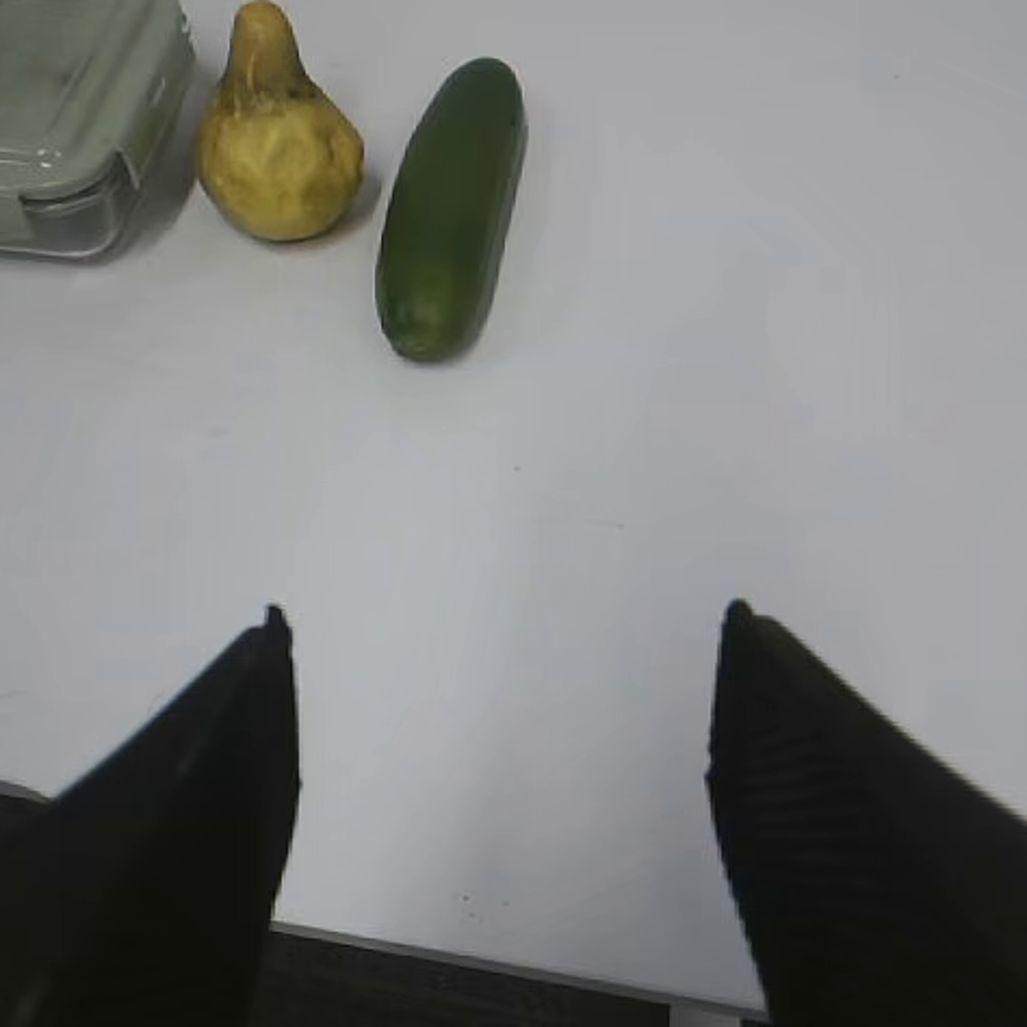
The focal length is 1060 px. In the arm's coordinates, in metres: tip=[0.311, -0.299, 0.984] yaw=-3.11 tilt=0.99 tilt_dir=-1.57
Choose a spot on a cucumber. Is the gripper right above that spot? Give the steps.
Cucumber: pixel (451, 200)
Going straight down, the gripper lands at: (458, 962)
Error right in the picture ≈ -0.007 m
Error up in the picture ≈ 0.275 m
Picture right, in the arm's axes = (cos(yaw), sin(yaw)) = (cos(-3.11), sin(-3.11)) = (-1.000, -0.032)
Picture up, in the arm's axes = (-sin(yaw), cos(yaw)) = (0.032, -1.000)
Move = error right * picture right + error up * picture up = -0.007 * (-1.000, -0.032) + 0.275 * (0.032, -1.000) = (0.016, -0.275) m
New position = tip + move = (0.311, -0.299) + (0.016, -0.275) = (0.327, -0.574) m
Length of the move = sqrt(0.016^2 + (-0.275)^2) = 0.275 m
Lined up (within 0.02 m)? 0.275 >= 0.02, so no
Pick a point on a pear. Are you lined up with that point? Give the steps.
Pear: pixel (278, 139)
Going straight down, the gripper lands at: (458, 962)
Error right in the picture ≈ -0.075 m
Error up in the picture ≈ 0.288 m
Picture right, in the arm's axes = (cos(yaw), sin(yaw)) = (cos(-3.11), sin(-3.11)) = (-1.000, -0.032)
Picture up, in the arm's axes = (-sin(yaw), cos(yaw)) = (0.032, -1.000)
Move = error right * picture right + error up * picture up = -0.075 * (-1.000, -0.032) + 0.288 * (0.032, -1.000) = (0.084, -0.286) m
New position = tip + move = (0.311, -0.299) + (0.084, -0.286) = (0.395, -0.585) m
Length of the move = sqrt(0.084^2 + (-0.286)^2) = 0.298 m
Lined up (within 0.02 m)? 0.298 >= 0.02, so no
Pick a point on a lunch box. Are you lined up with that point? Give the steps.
Lunch box: pixel (31, 113)
Going straight down, the gripper lands at: (458, 962)
Error right in the picture ≈ -0.168 m
Error up in the picture ≈ 0.293 m
Picture right, in the arm's axes = (cos(yaw), sin(yaw)) = (cos(-3.11), sin(-3.11)) = (-1.000, -0.032)
Picture up, in the arm's axes = (-sin(yaw), cos(yaw)) = (0.032, -1.000)
Move = error right * picture right + error up * picture up = -0.168 * (-1.000, -0.032) + 0.293 * (0.032, -1.000) = (0.177, -0.288) m
New position = tip + move = (0.311, -0.299) + (0.177, -0.288) = (0.488, -0.587) m
Length of the move = sqrt(0.177^2 + (-0.288)^2) = 0.338 m
Lined up (within 0.02 m)? 0.338 >= 0.02, so no
